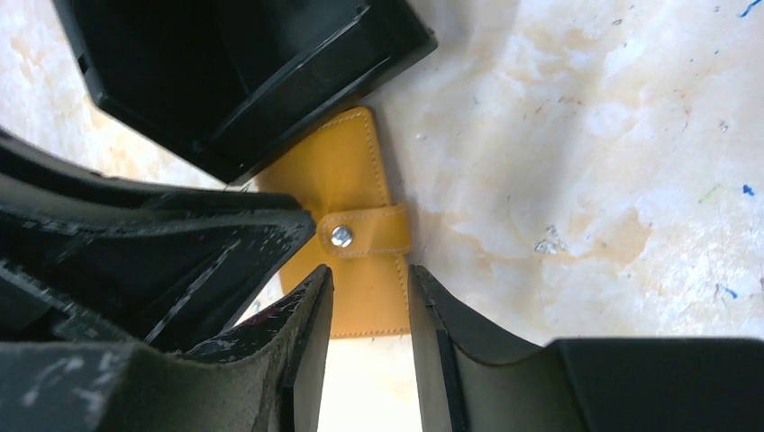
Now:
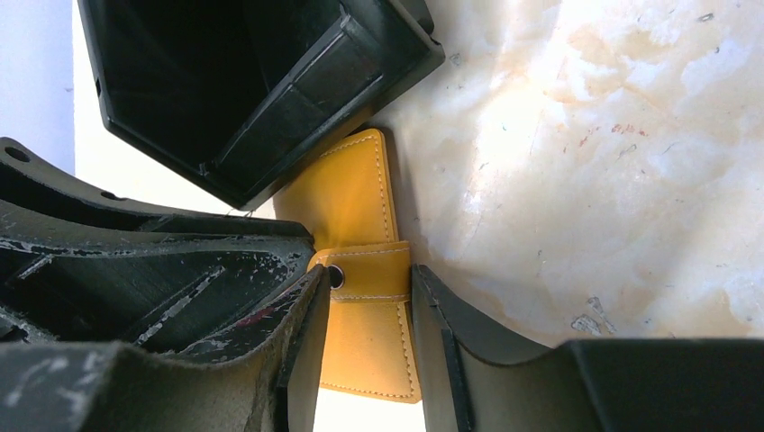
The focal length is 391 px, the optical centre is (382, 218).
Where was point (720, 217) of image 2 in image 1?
[631, 158]
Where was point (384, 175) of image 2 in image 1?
[374, 144]
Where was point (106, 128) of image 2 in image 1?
[95, 103]
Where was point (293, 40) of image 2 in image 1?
[265, 23]
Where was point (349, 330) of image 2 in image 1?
[350, 283]
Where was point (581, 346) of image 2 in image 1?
on the gripper
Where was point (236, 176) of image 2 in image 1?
[231, 152]
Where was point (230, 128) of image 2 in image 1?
[212, 107]
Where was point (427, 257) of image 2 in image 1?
[414, 213]
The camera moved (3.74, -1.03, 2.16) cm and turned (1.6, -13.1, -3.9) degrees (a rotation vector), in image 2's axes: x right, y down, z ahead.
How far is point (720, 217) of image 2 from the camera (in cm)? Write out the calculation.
Match in image 1: (631, 158)
Lens distortion: small
Corrected for the turn = (631, 158) rotated by (-1.6, 13.1, 3.9) degrees = (784, 182)
Parallax in x = 784 − 720 = 64 px
Pixels from centre = 784 − 382 = 402 px
Depth = (focal length × move right − pixels from centre × move ahead) ÷ parallax = (391 × 3.74 − 402 × 2.16) ÷ 64 = (1462.34 − 868.32) ÷ 64 = 594.02 ÷ 64 = 9.3 cm
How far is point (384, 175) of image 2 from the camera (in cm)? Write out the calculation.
Match in image 1: (374, 144)
Lens distortion: small
Corrected for the turn = (374, 144) rotated by (-1.6, 13.1, 3.9) degrees = (469, 156)
Parallax in x = 469 − 384 = 85 px
Pixels from centre = 469 − 382 = 87 px
Depth = (focal length × move right − pixels from centre × move ahead) ÷ parallax = (391 × 3.74 − 87 × 2.16) ÷ 85 = (1462.34 − 187.92) ÷ 85 = 1274.42 ÷ 85 = 15.0 cm
